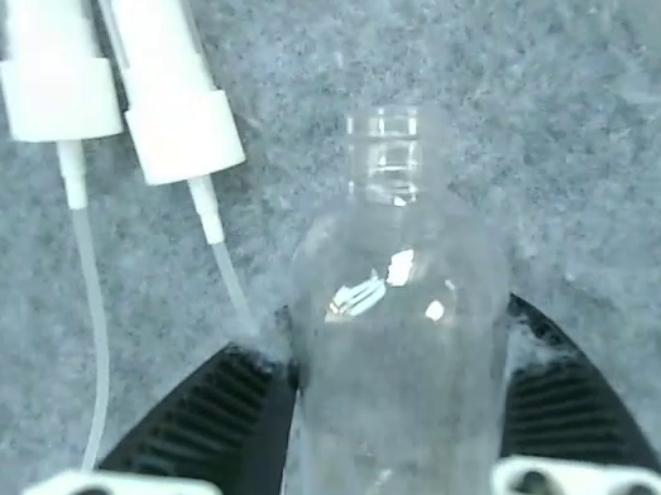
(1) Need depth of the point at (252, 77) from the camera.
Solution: ~13.1 cm
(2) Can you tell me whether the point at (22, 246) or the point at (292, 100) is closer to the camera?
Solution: The point at (292, 100)
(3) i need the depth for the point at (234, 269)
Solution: ~15.3 cm
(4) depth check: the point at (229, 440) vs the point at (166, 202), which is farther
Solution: The point at (166, 202)
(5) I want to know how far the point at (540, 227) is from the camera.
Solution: ~14.0 cm
